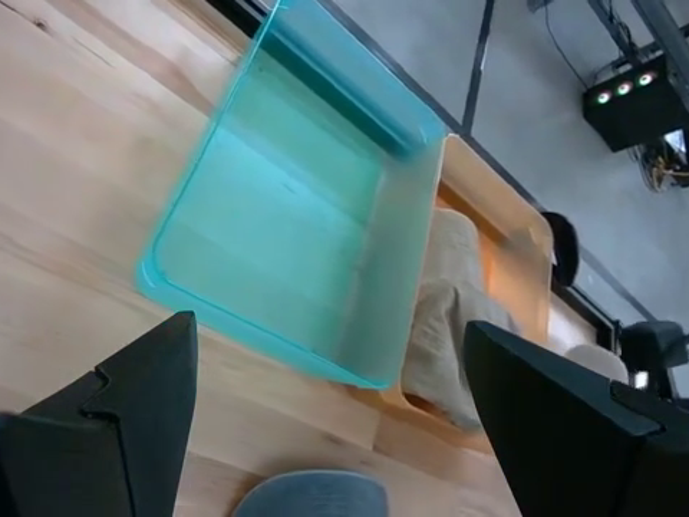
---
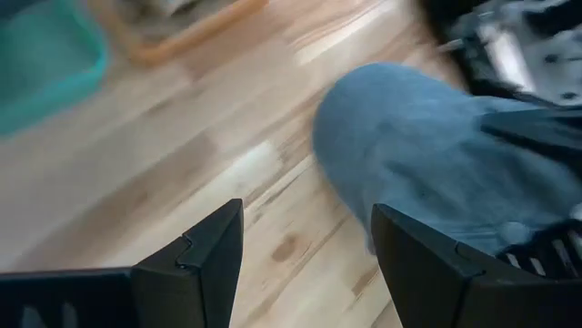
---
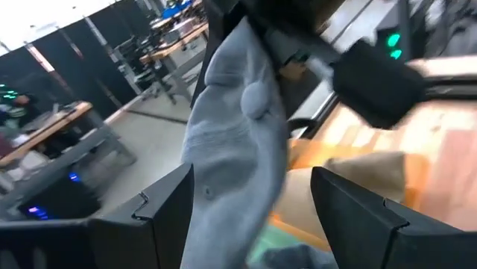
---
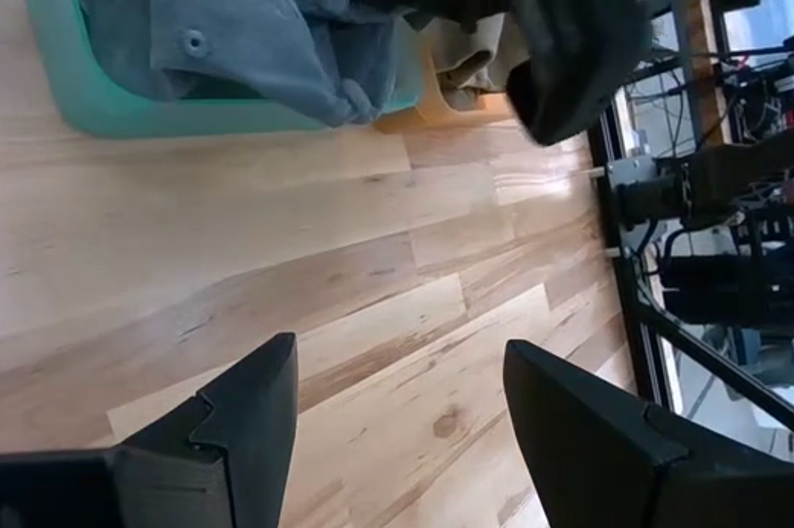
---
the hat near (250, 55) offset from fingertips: left 5.6 centimetres; up 7.1 centimetres; forward 10.0 centimetres
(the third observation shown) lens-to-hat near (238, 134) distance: 14.8 centimetres
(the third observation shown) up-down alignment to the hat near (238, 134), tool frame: up 0.6 centimetres
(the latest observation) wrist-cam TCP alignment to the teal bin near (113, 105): left 10.9 centimetres; up 5.3 centimetres
